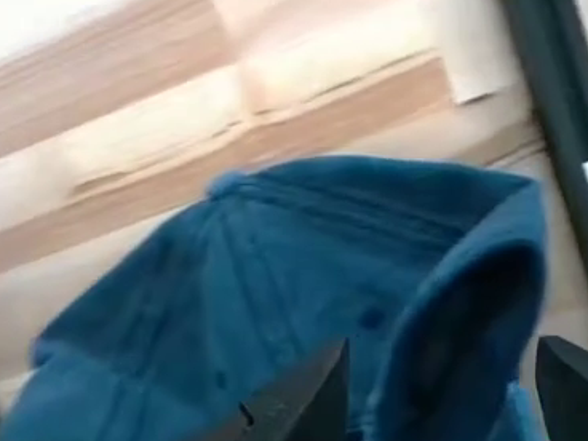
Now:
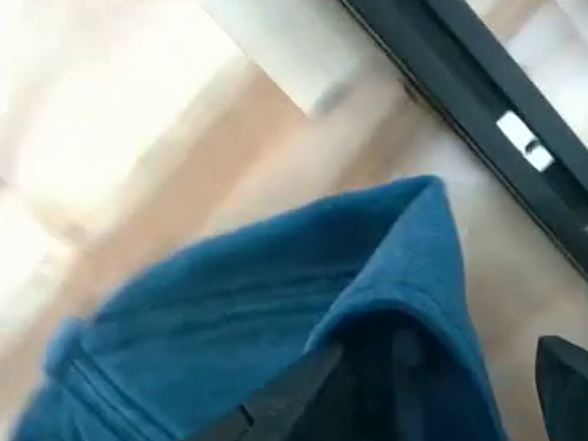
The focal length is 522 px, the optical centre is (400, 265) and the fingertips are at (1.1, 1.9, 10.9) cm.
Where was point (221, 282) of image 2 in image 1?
[348, 188]
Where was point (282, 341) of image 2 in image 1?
[373, 252]
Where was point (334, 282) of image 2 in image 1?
[428, 226]
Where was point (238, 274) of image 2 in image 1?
[362, 188]
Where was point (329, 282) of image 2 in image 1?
[424, 224]
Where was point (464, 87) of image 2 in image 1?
[571, 128]
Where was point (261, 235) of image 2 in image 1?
[389, 170]
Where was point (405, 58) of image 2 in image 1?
[537, 92]
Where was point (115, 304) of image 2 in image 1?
[269, 171]
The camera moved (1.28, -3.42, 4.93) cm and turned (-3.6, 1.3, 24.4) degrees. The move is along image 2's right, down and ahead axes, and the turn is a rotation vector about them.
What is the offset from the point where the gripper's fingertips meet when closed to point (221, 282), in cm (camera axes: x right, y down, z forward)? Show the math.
Match in image 1: (348, 188)
Lens distortion: small
Without the rotation = (348, 188) rotated by (3.6, -1.3, -24.4) degrees = (301, 186)
Shift in y = 186 - 282 = -96 px
Pixels from centre = 186 - 265 = -79 px
Depth = (focal length · move down - pixels from centre · move ahead) / shift = (522 · (-3.42) - (-79) · 4.93) / (-96) = (-1785.24 - (-389.47)) / (-96) = -1395.77 / (-96) = 14.5 cm
Right of the camera = (x - centre x) · depth / focal length = (221 - 400) · 14.5 / 522 = -5.0 cm
Down from the camera = (y - centre y) · depth / focal length = (282 - 265) · 14.5 / 522 = 0.5 cm
Offset = (right, down, depth) - fingertips = (-5.0, 0.5, 14.5) - (1.1, 1.9, 10.9) = (-6.1, -1.4, 3.6) cm
Is that point where the fingertips would close? no
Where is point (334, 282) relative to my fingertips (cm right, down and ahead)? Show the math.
Match in image 1: (428, 226)
Lens distortion: small
Without the rotation = (428, 226) rotated by (3.6, -1.3, -24.4) degrees = (391, 188)
Shift in y = 188 - 282 = -94 px
Pixels from centre = 188 - 265 = -77 px
Depth = (focal length · move down - pixels from centre · move ahead) / shift = (522 · (-3.42) - (-77) · 4.93) / (-94) = (-1785.24 - (-379.61)) / (-94) = -1405.63 / (-94) = 15.0 cm
Right of the camera = (x - centre x) · depth / focal length = (334 - 400) · 15.0 / 522 = -1.9 cm
Down from the camera = (y - centre y) · depth / focal length = (282 - 265) · 15.0 / 522 = 0.5 cm
Offset = (right, down, depth) - fingertips = (-1.9, 0.5, 15.0) - (1.1, 1.9, 10.9) = (-3.0, -1.4, 4.1) cm
Is that point where the fingertips would close? no
